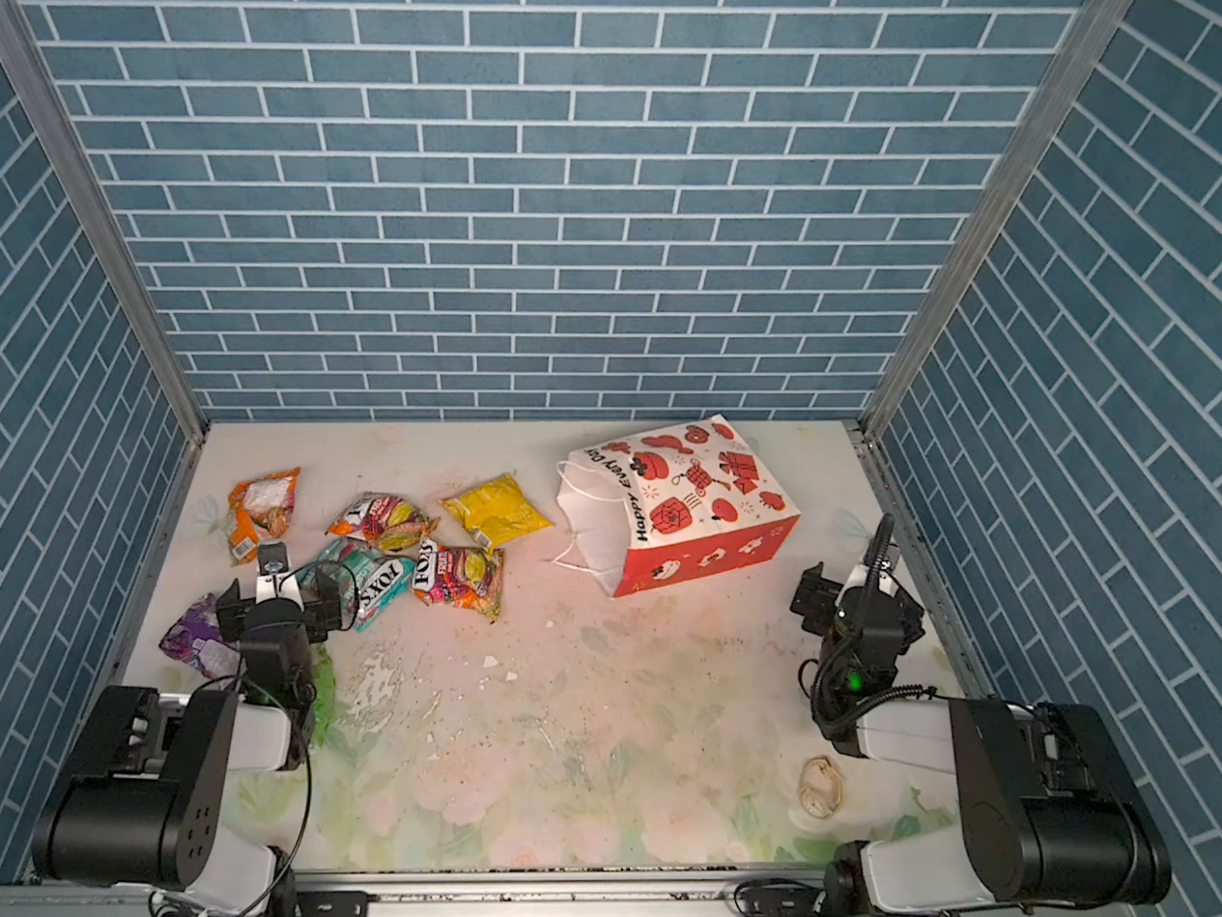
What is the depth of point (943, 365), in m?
1.104
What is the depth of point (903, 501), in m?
1.204
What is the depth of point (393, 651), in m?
0.970
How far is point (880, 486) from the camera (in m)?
1.194
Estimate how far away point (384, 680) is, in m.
0.942
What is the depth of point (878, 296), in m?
1.087
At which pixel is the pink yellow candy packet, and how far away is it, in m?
(470, 576), 0.970 m
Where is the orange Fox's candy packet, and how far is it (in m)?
(388, 523), 1.058 m
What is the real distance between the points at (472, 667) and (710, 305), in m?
0.650
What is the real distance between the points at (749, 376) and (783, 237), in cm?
26.3
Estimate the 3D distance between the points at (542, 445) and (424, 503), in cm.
24.6
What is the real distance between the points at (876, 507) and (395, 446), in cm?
79.8
